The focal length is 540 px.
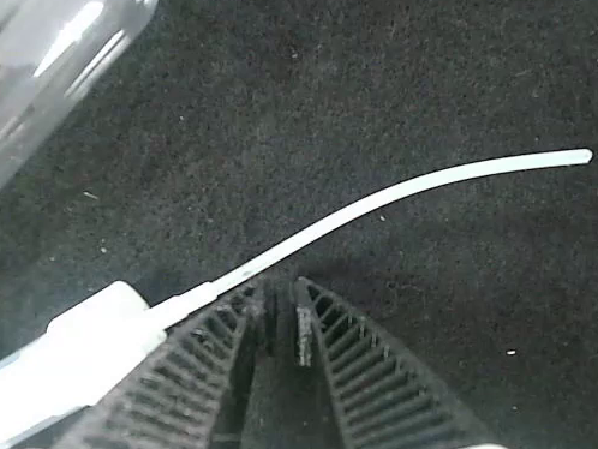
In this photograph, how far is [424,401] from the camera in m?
0.092

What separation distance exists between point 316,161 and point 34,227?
0.232 ft

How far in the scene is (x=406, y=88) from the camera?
14.1cm

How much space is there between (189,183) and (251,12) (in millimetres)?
47

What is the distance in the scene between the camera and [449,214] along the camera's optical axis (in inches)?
5.46

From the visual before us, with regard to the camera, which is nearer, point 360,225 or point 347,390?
point 347,390

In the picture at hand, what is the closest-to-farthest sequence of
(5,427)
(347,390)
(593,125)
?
(347,390)
(5,427)
(593,125)

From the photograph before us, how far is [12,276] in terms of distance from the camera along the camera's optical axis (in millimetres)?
134

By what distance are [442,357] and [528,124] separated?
65mm

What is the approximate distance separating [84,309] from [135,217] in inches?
0.98

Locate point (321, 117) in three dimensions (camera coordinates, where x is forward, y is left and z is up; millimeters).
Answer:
(140, -6, 28)

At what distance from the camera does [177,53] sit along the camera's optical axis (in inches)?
5.50

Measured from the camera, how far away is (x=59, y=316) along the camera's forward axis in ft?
0.409

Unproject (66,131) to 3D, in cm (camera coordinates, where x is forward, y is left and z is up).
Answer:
(13.7, 5.7, 2.3)

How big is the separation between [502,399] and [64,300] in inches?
4.35

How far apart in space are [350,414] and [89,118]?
0.096 metres

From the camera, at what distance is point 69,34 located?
5.27 inches

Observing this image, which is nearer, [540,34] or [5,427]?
[5,427]

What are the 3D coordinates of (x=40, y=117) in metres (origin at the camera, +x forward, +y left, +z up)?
(0.135, 0.063, 0.026)

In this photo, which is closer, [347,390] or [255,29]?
[347,390]

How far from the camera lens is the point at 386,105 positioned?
0.461 feet

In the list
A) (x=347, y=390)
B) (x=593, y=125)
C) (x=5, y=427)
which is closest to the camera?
(x=347, y=390)

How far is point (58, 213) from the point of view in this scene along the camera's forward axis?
0.135 m
